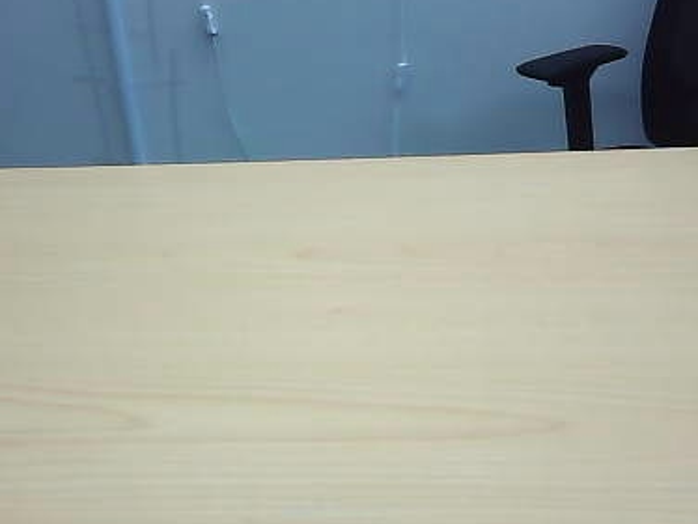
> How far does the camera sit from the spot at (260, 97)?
About 75.8 in.
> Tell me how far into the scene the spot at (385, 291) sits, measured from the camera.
About 20.1 in.
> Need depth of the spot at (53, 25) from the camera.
About 73.1 in.
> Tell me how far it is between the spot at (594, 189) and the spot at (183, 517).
About 16.8 in.
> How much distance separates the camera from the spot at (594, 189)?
About 25.4 in.
